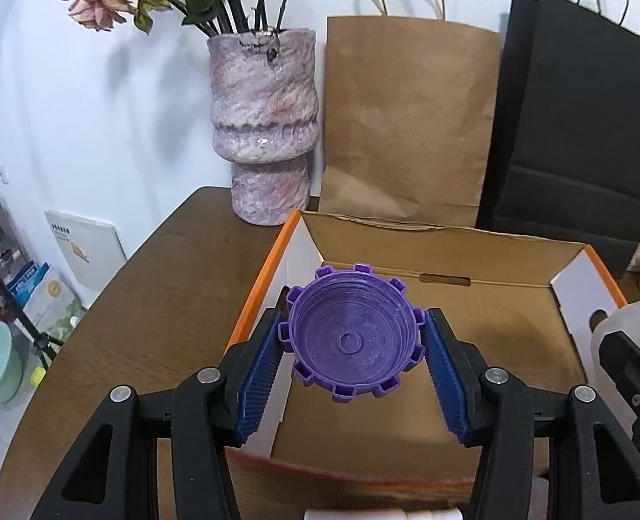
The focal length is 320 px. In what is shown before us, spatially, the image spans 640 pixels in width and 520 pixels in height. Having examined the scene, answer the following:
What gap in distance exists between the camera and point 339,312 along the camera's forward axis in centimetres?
11.8

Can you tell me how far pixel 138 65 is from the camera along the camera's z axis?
1.307 ft

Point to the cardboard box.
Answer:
[457, 318]

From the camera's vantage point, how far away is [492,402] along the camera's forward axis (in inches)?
2.51

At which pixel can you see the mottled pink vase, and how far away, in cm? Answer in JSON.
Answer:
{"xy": [265, 123], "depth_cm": 30.0}

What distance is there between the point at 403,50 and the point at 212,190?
35.3cm

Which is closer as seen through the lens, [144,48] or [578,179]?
[578,179]

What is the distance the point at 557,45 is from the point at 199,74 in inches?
18.62

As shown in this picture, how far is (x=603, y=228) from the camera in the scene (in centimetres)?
27.5

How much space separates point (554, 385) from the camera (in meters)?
0.212

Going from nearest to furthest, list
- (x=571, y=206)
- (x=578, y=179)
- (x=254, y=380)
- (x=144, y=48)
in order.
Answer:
(x=254, y=380)
(x=578, y=179)
(x=571, y=206)
(x=144, y=48)

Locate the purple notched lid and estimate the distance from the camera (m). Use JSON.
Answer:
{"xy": [352, 338], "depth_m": 0.113}

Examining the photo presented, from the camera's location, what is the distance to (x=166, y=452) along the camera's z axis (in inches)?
7.34

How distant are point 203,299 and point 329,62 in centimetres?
30.1

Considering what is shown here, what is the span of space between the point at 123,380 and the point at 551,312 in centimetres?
43.4

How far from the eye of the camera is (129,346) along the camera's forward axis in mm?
257

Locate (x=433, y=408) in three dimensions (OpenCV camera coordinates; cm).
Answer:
(8.5, 11.7, 21.5)

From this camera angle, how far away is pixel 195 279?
1.083 feet

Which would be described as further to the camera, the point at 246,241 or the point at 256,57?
the point at 246,241

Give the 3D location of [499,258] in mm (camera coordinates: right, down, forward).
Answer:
(186, 1, 293)
